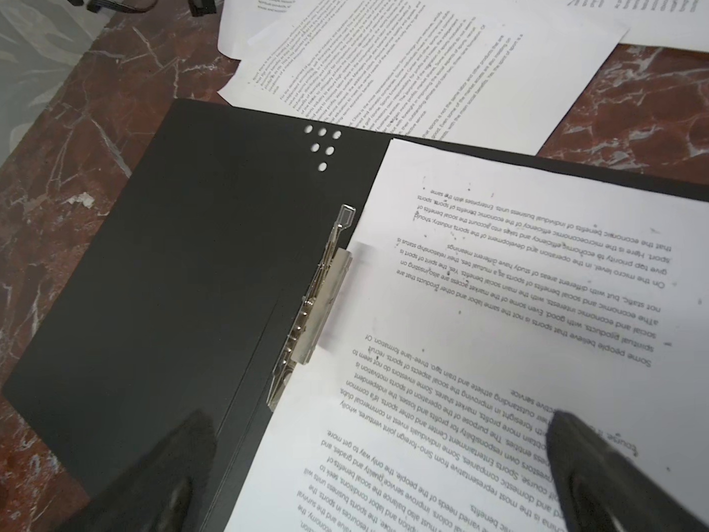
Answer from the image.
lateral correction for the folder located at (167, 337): Left 16.1 cm
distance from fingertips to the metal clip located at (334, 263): 12.7 cm
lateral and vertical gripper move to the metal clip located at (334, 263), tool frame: Left 2.5 cm and down 2.4 cm
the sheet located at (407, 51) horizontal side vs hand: Right
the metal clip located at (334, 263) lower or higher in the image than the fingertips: Higher
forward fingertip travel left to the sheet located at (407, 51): 26.9 cm
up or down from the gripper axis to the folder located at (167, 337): Down
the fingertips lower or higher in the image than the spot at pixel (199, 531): Higher
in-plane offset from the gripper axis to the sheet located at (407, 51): Right 3.0 cm and up 8.9 cm
